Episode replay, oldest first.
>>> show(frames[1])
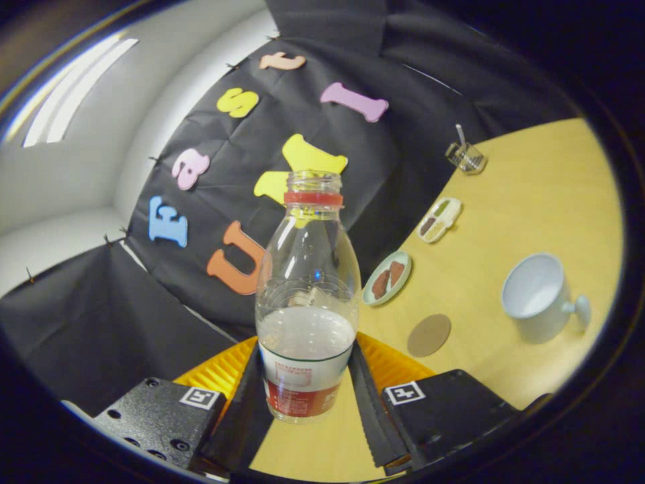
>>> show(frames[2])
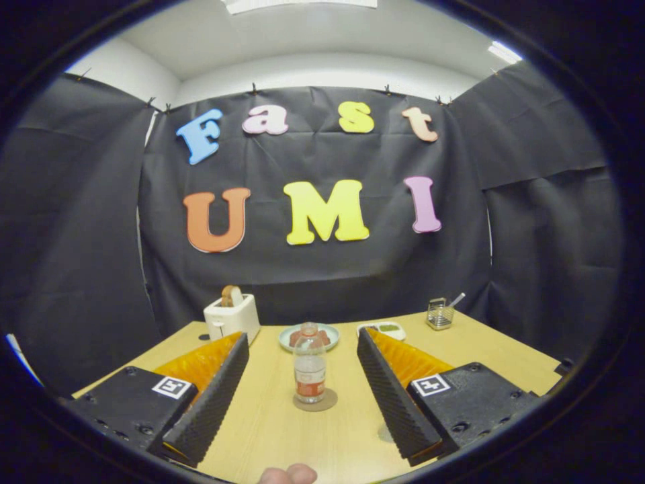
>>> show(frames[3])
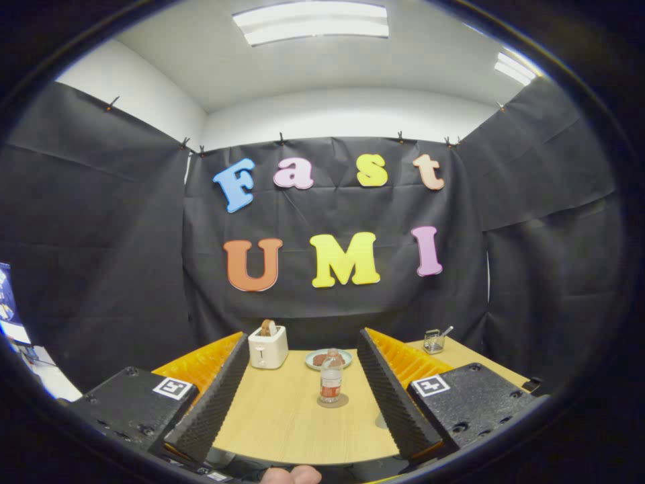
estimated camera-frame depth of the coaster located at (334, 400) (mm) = 497
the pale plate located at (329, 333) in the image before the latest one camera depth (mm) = 705
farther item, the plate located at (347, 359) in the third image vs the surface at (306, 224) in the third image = surface at (306, 224) in the third image
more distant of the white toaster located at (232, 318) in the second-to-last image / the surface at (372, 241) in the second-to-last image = surface at (372, 241) in the second-to-last image
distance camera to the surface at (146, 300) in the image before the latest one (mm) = 735
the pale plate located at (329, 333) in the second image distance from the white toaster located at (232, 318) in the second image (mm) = 344
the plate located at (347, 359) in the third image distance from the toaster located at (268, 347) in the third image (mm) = 358
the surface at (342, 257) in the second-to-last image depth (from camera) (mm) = 912
